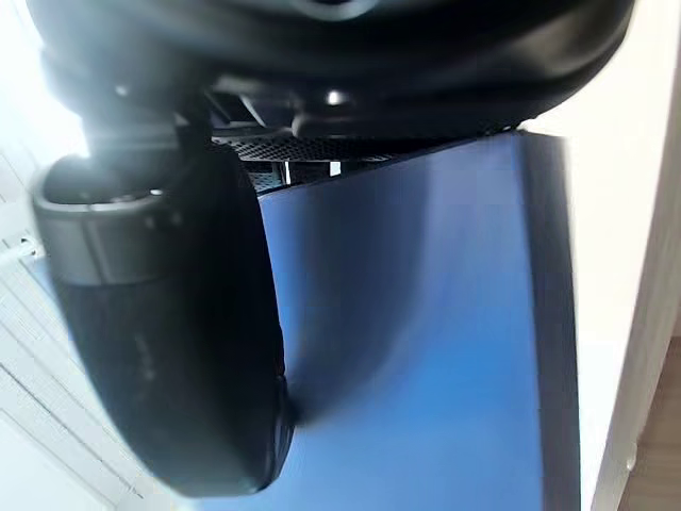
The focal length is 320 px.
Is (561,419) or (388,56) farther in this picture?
(561,419)

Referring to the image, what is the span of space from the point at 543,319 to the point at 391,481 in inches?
2.29

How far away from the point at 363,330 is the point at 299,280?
0.020 meters

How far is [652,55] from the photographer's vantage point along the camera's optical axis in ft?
0.400

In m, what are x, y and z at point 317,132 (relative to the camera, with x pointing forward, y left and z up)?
(0.061, 0.006, 0.024)

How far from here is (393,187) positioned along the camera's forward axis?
6.7 cm

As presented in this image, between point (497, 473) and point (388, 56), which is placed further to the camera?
point (497, 473)

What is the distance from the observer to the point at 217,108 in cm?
5.5

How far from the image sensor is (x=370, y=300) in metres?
0.076

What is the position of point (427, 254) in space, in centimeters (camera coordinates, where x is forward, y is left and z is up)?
(6.9, -1.7, 0.1)

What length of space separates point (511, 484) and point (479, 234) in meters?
0.059

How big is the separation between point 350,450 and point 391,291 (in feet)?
0.157

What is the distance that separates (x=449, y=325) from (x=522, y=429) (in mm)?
27

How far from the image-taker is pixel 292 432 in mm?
88

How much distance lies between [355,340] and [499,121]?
0.186ft

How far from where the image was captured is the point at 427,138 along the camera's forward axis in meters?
0.067

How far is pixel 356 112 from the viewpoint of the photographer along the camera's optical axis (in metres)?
0.057

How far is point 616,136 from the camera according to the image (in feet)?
0.492

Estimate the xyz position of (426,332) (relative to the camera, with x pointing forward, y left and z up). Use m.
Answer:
(0.073, -0.018, -0.017)

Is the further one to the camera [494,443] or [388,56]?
[494,443]

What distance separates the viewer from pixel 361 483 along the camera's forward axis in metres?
0.089
